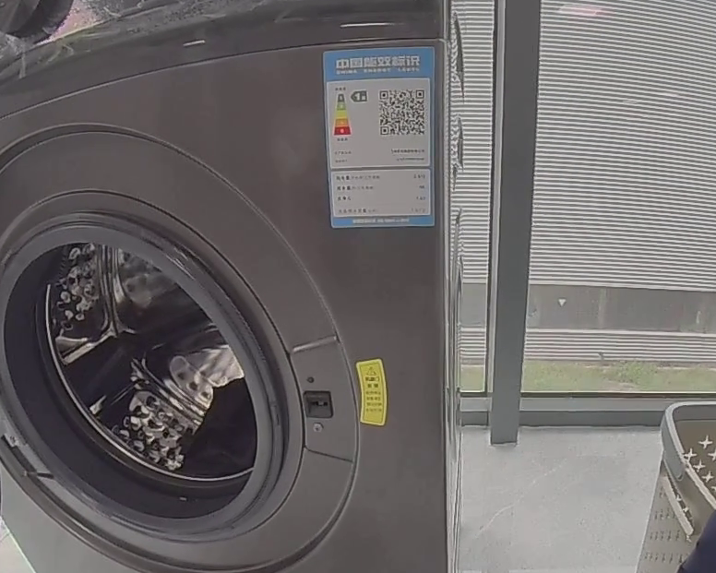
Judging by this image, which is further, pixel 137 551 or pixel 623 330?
pixel 623 330

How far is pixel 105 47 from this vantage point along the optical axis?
0.318 meters

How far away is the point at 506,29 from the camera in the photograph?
81.8 cm

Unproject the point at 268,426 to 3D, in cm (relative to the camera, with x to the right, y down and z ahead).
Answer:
(-7.6, 11.2, 38.7)

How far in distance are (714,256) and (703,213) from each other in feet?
0.380

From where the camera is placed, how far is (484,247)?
1.033 m

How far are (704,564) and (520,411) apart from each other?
30.96 inches

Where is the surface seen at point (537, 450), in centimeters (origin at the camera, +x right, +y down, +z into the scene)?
(40.4, 36.9, 99.7)

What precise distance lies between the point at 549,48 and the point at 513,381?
73.4cm

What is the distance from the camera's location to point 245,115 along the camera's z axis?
1.034ft

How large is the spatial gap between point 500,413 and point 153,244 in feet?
2.867

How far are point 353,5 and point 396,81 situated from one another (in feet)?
0.174

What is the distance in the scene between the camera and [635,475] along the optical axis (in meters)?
0.861

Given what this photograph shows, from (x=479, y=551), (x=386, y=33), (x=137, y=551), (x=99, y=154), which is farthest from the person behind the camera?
(x=479, y=551)

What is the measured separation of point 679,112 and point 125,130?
3.552 feet

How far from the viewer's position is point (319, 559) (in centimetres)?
41.6

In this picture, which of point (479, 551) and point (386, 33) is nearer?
point (386, 33)

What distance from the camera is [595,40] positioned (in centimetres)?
92.6

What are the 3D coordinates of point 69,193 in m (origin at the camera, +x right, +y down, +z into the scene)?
(-0.232, -0.081, 0.375)

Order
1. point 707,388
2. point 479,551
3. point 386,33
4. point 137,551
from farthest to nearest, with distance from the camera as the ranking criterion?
point 707,388, point 479,551, point 137,551, point 386,33

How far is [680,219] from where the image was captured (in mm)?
979

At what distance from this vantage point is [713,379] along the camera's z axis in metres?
1.052

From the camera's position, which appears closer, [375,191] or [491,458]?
[375,191]
